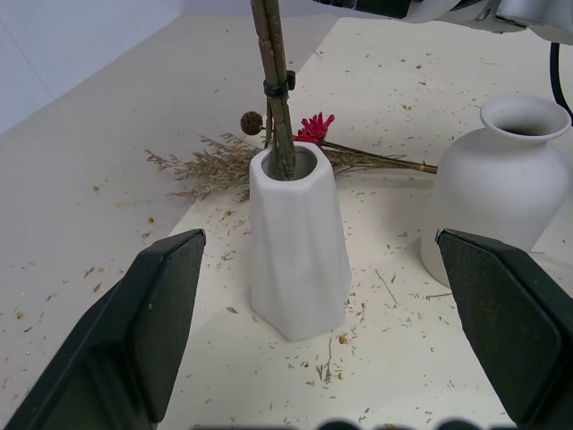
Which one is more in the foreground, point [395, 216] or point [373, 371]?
point [373, 371]
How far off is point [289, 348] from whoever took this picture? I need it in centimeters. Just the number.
25
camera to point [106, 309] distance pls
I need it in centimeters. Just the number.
6
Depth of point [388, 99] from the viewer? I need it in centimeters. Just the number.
47
